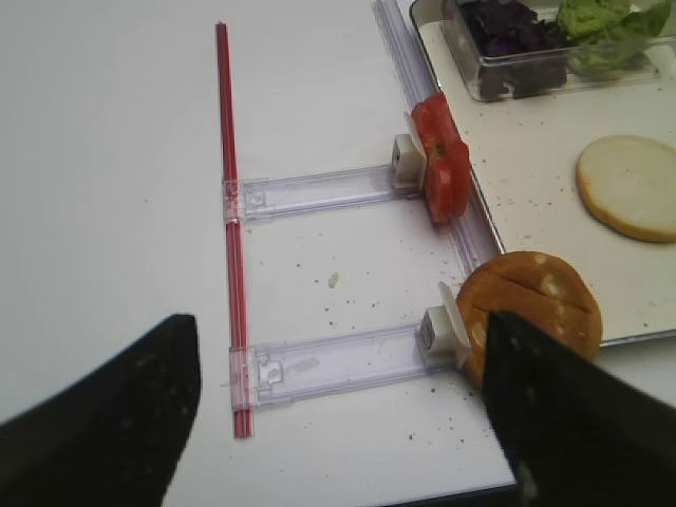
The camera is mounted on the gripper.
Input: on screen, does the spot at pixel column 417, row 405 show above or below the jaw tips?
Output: below
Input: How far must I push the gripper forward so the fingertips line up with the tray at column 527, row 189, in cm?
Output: approx. 28.3 centimetres
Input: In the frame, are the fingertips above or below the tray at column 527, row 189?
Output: below
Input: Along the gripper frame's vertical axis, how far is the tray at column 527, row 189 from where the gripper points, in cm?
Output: down 4.9 centimetres
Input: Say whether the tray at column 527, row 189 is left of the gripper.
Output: nope
